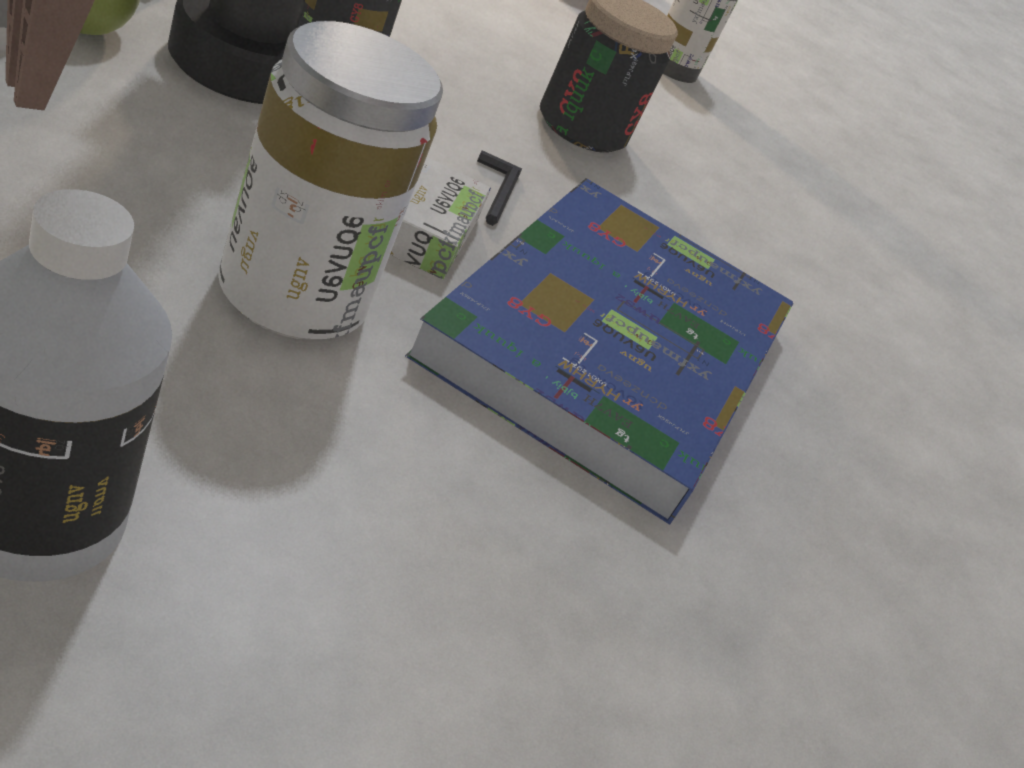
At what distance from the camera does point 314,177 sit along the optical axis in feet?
1.67

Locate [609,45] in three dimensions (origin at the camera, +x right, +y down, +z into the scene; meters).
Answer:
(0.070, -0.245, 0.814)

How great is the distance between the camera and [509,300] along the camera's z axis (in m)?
0.62

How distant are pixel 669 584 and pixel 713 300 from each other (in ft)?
0.75

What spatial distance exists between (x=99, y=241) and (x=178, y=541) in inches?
5.88

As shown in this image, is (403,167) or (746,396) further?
(746,396)

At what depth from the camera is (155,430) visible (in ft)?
1.61

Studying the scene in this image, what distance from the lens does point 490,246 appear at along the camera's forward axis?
0.71m

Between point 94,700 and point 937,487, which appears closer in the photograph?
point 94,700

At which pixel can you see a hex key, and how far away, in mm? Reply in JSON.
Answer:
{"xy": [505, 186], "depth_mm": 759}

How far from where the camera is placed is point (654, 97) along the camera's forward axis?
100.1cm

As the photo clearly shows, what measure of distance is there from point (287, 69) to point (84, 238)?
182 mm

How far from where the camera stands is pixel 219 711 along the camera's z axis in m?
0.40

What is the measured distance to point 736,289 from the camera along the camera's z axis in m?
0.73

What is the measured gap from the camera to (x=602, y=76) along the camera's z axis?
82.6 centimetres

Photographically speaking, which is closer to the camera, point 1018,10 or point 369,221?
point 369,221

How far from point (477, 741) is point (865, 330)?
0.50m

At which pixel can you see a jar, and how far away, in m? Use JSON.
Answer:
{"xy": [608, 73], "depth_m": 0.824}

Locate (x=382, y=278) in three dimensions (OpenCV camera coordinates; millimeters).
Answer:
(-74, -60, 641)
